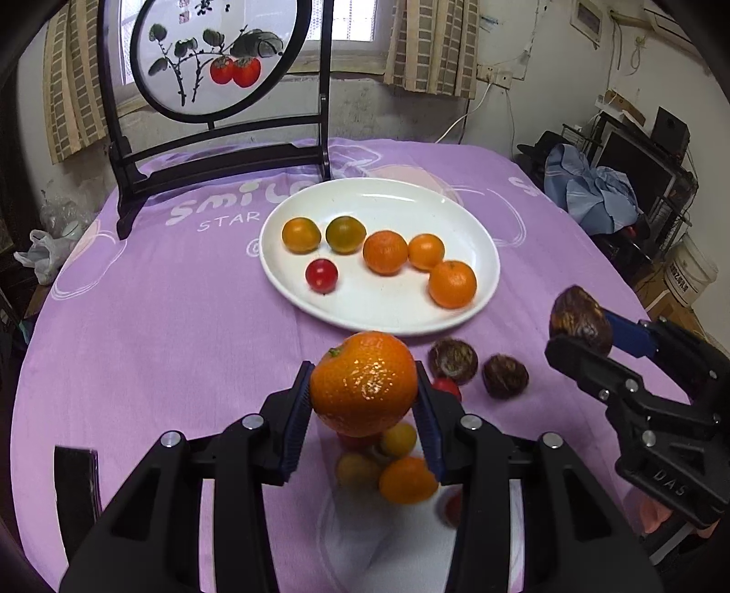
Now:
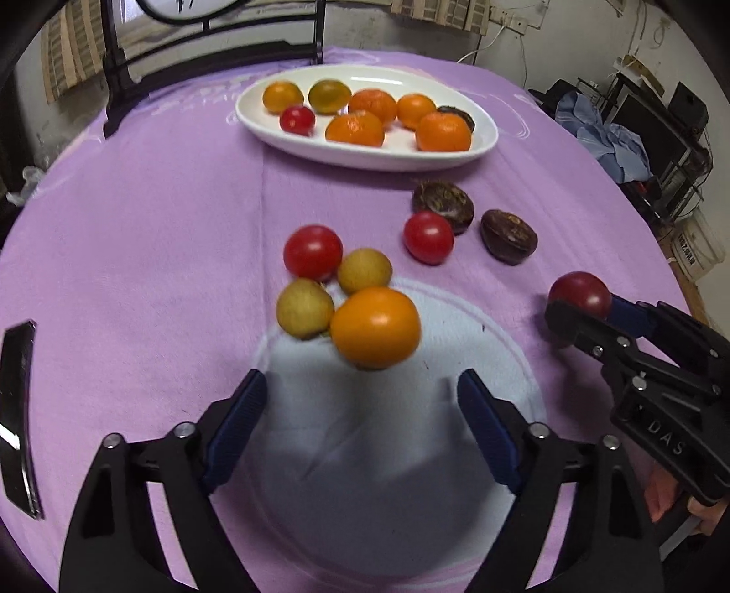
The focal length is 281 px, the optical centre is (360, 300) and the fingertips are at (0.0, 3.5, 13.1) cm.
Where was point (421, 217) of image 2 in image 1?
[437, 385]
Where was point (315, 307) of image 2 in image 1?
[365, 470]
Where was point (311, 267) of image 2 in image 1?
[359, 443]
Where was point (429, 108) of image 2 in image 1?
[438, 251]
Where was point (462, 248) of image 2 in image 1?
[467, 396]
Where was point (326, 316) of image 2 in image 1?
[375, 476]
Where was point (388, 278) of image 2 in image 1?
[415, 441]
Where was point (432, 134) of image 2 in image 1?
[444, 289]
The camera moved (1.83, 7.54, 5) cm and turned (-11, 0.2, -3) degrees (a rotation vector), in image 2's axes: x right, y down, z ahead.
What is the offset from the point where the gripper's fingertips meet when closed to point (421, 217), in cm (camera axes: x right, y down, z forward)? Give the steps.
Match in image 1: (437, 385)
Lens distortion: too large to triangulate
Depth ≈ 15.1 cm
Right of the camera ≈ 3.4 cm
Down from the camera ≈ -4.6 cm
Offset = (right, down, depth) - fingertips = (3.4, -4.6, 15.1) - (0.0, 3.5, 13.1) = (3.4, -8.1, 2.0) cm
Is that point where the fingertips would close? no
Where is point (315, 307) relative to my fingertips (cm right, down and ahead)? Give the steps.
Match in image 1: (365, 470)
Lens distortion: too large to triangulate
Depth ≈ 11.9 cm
Right of the camera = (x - centre x) · depth / focal length = (315 - 360) · 11.9 / 281 = -1.9 cm
Down from the camera = (y - centre y) · depth / focal length = (307 - 300) · 11.9 / 281 = 0.3 cm
Offset = (right, down, depth) - fingertips = (-1.9, 0.3, 11.9) - (0.0, 3.5, 13.1) = (-1.9, -3.2, -1.2) cm
Is that point where the fingertips would close? no
